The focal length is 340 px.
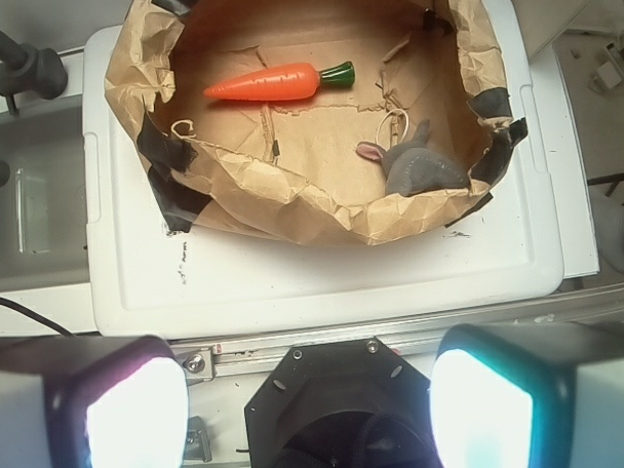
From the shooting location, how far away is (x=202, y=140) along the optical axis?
0.990 ft

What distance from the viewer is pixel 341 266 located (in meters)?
0.299

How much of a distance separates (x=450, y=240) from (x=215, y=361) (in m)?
0.233

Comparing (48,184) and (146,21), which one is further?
(48,184)

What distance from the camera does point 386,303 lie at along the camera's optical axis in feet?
0.977

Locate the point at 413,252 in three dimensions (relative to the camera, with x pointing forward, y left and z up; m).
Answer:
(0.304, -0.090, -0.017)

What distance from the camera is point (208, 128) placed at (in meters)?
0.303

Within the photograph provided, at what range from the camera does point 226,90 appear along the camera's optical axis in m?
0.283

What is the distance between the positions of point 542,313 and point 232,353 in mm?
283

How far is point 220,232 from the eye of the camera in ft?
0.968

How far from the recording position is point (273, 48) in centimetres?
31.2

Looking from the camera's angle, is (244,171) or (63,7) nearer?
(244,171)

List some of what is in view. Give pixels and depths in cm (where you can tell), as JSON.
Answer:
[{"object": "carrot", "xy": [273, 81], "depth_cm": 28.4}, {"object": "gray animal", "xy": [424, 167]}, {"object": "white lid", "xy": [325, 283], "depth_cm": 29.7}]

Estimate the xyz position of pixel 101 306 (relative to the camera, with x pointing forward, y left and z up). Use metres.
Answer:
(0.282, 0.185, -0.063)

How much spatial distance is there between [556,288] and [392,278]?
159 millimetres

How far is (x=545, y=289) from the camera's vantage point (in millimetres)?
306

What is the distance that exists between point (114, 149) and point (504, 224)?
36.4 centimetres
